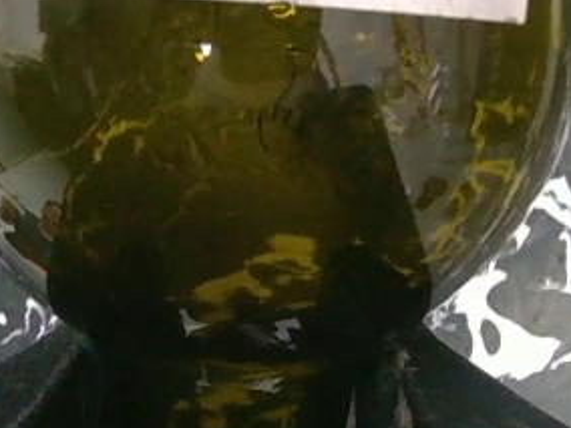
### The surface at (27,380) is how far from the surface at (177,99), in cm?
Roughly 3.9 cm.

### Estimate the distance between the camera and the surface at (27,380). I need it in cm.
Roughly 9.5 cm.

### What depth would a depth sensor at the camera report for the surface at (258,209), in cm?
Roughly 7.9 cm.

